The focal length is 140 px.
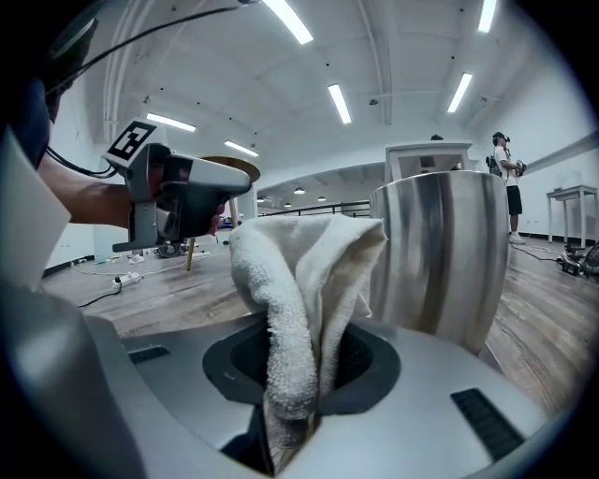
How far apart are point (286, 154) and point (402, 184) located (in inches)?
225.27

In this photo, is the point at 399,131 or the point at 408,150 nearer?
the point at 408,150

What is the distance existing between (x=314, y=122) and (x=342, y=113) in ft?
5.17

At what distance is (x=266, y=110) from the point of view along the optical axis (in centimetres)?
306.0

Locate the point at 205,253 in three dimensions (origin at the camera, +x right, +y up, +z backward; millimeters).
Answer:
(-1204, -150, -1564)

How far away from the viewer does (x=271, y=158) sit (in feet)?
16.93

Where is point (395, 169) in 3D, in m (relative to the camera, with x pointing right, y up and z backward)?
(0.598, 0.456, -0.751)

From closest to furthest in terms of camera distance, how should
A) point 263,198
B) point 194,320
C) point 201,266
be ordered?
point 194,320, point 201,266, point 263,198

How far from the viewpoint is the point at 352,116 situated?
3.13m

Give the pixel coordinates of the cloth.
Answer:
(298, 280)

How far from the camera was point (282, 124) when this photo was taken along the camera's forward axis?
12.143 feet

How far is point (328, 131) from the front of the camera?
3.97 meters

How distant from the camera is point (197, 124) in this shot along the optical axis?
9.304 feet

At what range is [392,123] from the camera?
3.07 m

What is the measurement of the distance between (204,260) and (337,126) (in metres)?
5.08

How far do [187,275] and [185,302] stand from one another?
0.44 metres

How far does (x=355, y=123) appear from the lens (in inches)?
133.28

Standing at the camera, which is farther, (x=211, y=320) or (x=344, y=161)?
(x=344, y=161)
